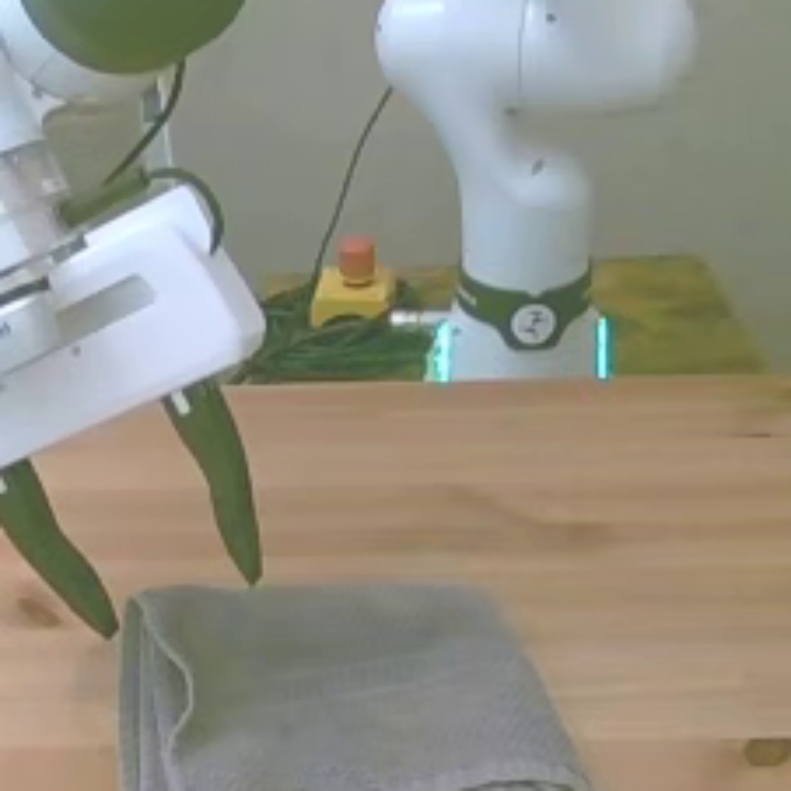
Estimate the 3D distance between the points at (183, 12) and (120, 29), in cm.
2.6
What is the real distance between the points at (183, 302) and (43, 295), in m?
0.066
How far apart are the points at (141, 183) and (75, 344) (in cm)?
7.9
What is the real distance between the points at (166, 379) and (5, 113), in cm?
13.6
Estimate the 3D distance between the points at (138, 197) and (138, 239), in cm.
2.2
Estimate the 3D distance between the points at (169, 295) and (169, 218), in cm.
3.3
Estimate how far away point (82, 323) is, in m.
0.622
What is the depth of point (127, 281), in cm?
60.8
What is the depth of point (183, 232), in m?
0.599
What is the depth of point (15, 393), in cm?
64.2
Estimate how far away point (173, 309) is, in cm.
60.4
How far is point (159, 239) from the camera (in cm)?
59.4
